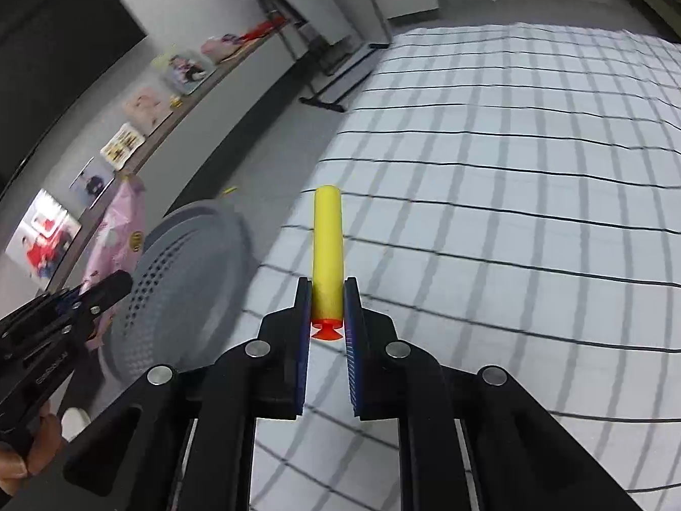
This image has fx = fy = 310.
The width across the yellow foam dart located at (328, 242) works out to 1.3 cm.
The range from the camera to the yellow foam dart located at (328, 242) is 13.3 cm.
Based on the photo, the length of the yellow foam dart located at (328, 242) is estimated at 7.1 cm.
The segment joining the checked tablecloth located at (527, 201) and the yellow foam dart located at (328, 242) has a length of 18.2 cm.
The distance from the camera to the checked tablecloth located at (527, 201) is 21.3 cm.
